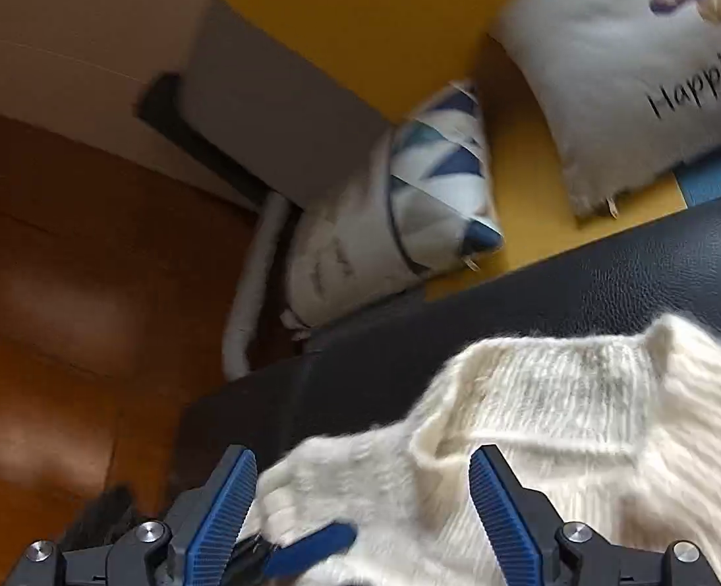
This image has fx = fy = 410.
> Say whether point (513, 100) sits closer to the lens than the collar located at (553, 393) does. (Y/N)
N
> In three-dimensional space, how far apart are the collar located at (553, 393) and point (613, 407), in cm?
2.8 centimetres
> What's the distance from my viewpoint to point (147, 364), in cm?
113.6 centimetres
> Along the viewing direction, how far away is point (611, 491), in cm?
9.9 centimetres
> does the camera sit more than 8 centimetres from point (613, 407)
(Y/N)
Y
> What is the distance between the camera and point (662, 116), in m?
0.264 metres
